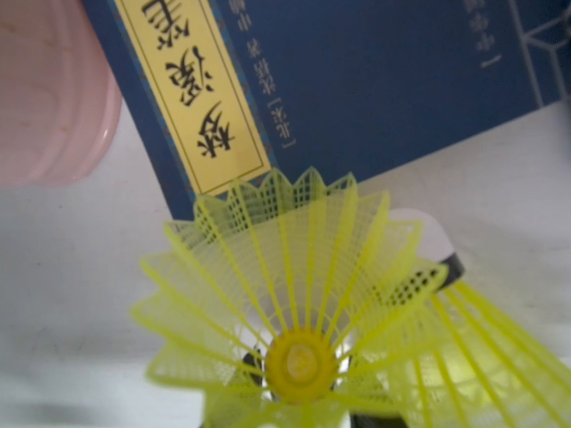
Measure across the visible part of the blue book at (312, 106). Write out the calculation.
Actual size ≈ 13.0 cm
Edge pixels: (128, 106), (542, 106)
Size in pixels = 542 - 128 = 414 px
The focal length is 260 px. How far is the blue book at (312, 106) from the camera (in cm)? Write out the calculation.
Distance from the camera = focal length * actual size / size in pixels = 260 * 13.0 / 414 = 8.2 cm
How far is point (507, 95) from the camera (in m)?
0.071
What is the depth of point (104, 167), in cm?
11.2
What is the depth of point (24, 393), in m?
0.153
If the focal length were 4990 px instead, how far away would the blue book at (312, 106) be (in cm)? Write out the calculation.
Distance from the camera = focal length * actual size / size in pixels = 4990 * 13.0 / 414 = 156.7 cm
